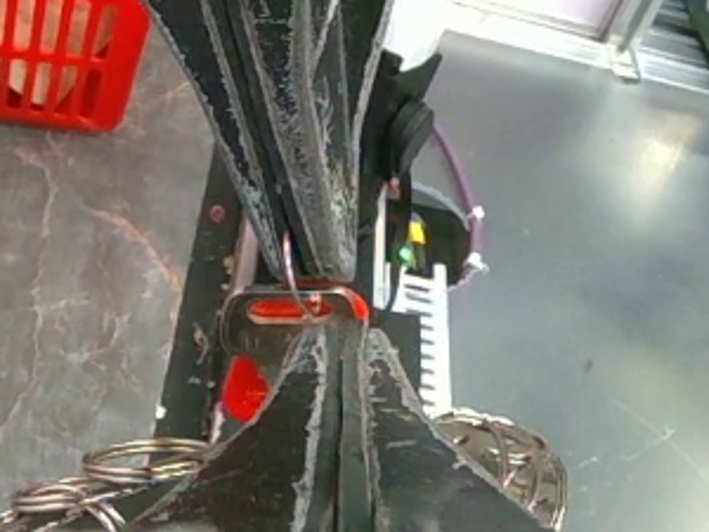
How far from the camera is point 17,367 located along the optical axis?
0.519 metres

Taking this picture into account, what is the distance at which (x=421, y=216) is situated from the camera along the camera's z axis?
26.54 inches

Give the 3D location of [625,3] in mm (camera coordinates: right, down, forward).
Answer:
(231, -225, 861)

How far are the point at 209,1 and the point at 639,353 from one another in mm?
535

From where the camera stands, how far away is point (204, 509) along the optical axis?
84 millimetres

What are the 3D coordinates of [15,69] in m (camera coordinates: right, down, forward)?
(-0.200, -0.116, 0.596)

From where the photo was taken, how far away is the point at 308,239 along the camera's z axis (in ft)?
0.572

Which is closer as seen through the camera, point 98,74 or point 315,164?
point 315,164

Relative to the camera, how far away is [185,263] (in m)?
0.596

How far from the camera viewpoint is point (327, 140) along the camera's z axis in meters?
0.176

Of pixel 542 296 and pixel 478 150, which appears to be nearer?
pixel 542 296

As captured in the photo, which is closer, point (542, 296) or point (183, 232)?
point (183, 232)

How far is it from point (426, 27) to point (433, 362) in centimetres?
19.5

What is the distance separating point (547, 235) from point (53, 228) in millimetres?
323

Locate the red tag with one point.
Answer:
[308, 306]

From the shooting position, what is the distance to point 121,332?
0.551m

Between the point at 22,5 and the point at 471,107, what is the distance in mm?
347

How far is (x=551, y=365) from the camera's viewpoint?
0.615m
